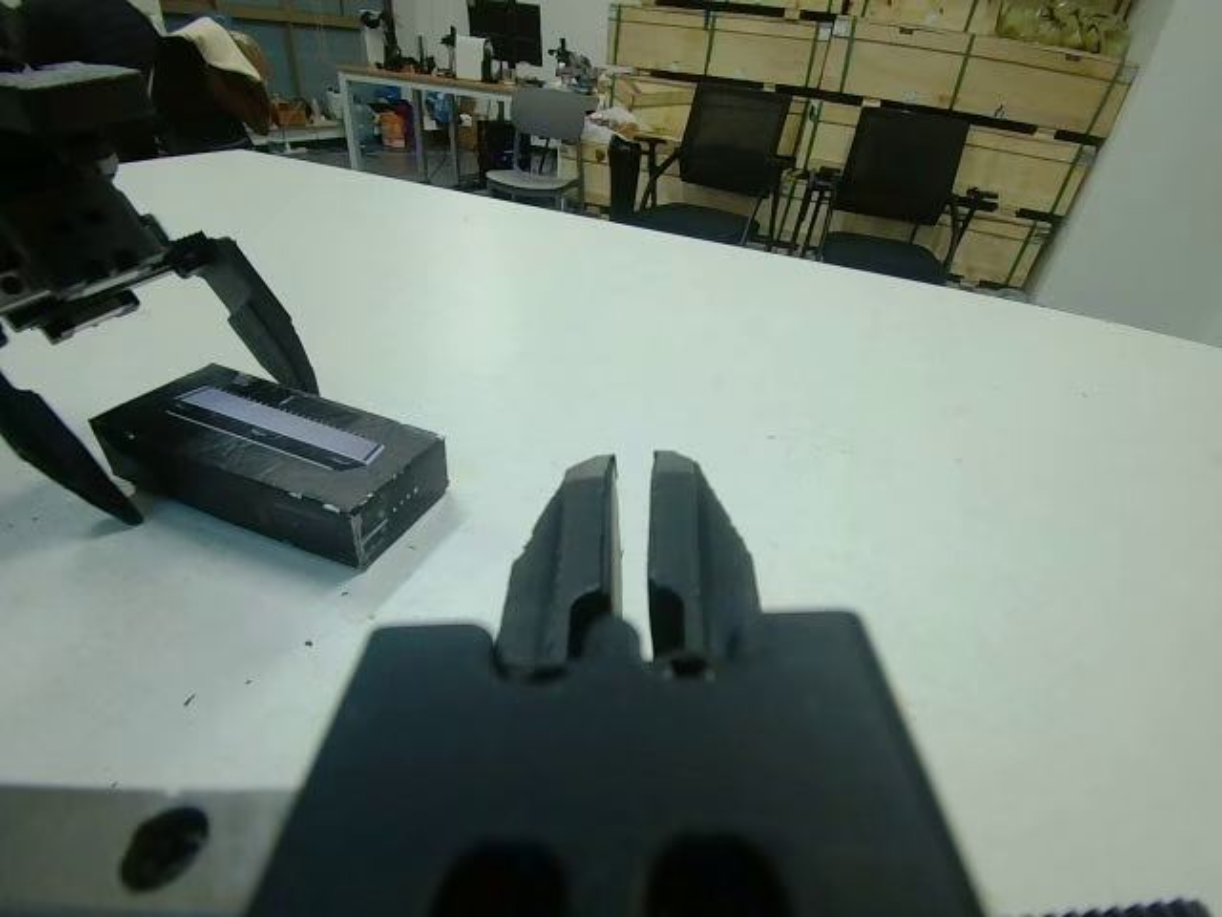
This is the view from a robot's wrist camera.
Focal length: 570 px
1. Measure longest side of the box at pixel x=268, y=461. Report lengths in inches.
About 5.0 in.
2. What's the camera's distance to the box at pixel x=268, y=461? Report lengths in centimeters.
Close to 20.7 cm.
